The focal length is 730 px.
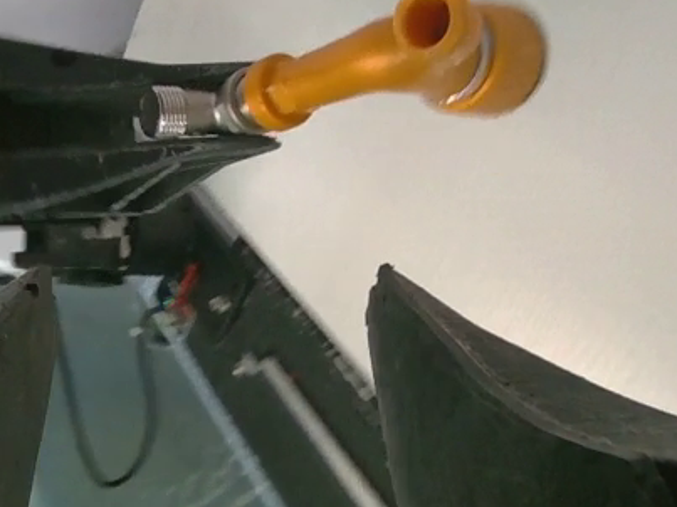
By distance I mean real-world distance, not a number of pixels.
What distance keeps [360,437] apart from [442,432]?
1.256 feet

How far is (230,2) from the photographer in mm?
611

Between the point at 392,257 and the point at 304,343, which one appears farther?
the point at 304,343

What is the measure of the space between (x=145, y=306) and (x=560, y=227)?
419mm

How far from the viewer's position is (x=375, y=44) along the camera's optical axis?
0.21 metres

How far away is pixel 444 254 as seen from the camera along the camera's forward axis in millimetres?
438

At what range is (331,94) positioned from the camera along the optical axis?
0.23m

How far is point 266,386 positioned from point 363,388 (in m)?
0.10

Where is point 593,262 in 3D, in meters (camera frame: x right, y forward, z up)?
(0.121, 0.376, -0.003)

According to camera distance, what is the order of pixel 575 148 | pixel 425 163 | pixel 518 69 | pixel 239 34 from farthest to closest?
1. pixel 239 34
2. pixel 425 163
3. pixel 575 148
4. pixel 518 69

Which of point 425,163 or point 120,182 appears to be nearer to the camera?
point 120,182

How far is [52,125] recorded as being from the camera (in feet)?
0.84

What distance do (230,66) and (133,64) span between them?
0.121ft

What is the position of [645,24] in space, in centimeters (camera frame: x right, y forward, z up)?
(14.3, 36.1, 10.9)

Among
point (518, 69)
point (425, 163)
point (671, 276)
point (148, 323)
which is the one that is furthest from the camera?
point (148, 323)

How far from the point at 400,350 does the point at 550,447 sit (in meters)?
0.05

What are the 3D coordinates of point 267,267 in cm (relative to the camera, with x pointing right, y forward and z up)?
(-5.6, 55.4, -1.0)

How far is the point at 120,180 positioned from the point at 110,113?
0.087 ft

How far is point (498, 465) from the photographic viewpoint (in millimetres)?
87

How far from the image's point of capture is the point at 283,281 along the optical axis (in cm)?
54.5

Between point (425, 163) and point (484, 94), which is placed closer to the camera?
point (484, 94)

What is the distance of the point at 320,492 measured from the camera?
0.50 m

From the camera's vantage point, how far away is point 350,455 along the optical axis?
0.48m
